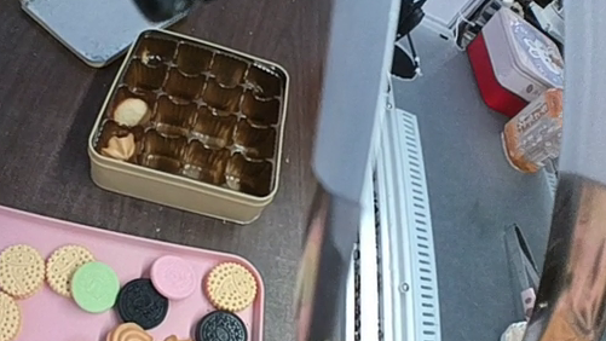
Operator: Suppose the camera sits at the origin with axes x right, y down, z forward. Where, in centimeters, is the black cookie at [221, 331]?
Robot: -6.2, 13.5, 33.9
